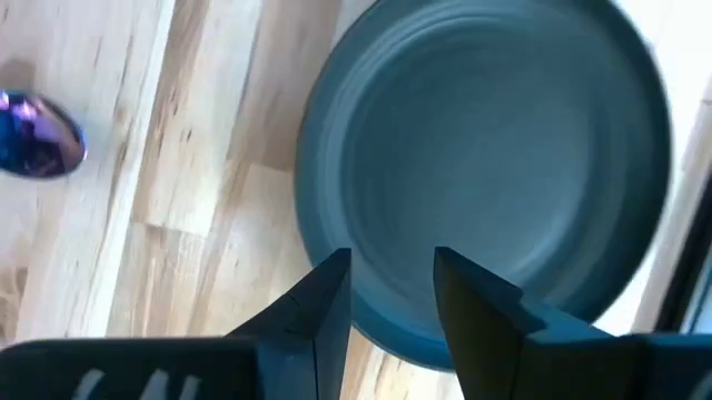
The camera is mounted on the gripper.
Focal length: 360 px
Check the distance from my fingertips to the plate at x=483, y=149. (Unit: millimeters) No need to be exact.
Answer:
166
I need to know whether the spoon at x=42, y=148 is less than 100 mm from the hand's fingertips. Yes or no?
Answer:
no
